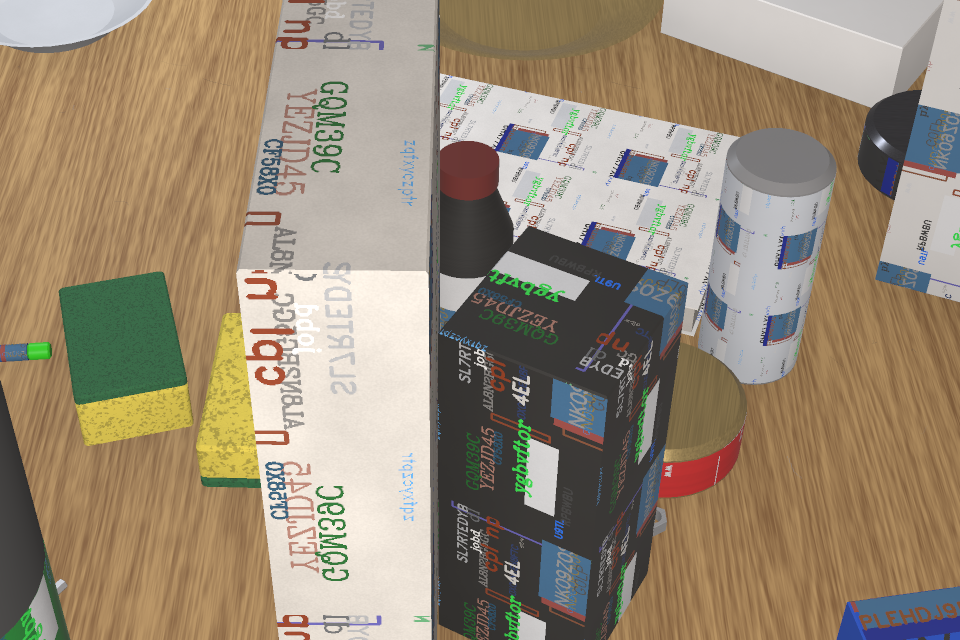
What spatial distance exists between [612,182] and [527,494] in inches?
13.52

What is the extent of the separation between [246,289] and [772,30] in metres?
0.67

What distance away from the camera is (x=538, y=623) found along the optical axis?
673 millimetres

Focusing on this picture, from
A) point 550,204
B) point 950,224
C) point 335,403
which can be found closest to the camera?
point 335,403

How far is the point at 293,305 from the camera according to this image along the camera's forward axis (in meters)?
0.44

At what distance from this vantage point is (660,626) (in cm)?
71.5

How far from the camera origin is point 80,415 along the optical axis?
2.538 feet

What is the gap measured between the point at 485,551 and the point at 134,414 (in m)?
0.22

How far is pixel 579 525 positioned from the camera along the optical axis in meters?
0.62

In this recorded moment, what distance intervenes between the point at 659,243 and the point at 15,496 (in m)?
0.47

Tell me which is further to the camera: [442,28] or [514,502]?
[442,28]

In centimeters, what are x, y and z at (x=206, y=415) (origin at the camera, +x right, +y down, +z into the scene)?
(-13.4, 4.7, 76.8)

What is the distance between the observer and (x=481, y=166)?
0.74m

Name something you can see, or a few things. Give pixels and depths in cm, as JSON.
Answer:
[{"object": "can", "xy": [766, 251], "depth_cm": 76.4}, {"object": "box", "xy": [552, 440], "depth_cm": 59.5}]

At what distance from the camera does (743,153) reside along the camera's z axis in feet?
2.48

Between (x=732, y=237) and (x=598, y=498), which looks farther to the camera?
(x=732, y=237)

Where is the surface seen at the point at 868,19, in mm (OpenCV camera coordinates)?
(249, -193, 1007)

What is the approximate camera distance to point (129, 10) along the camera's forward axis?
1.07m
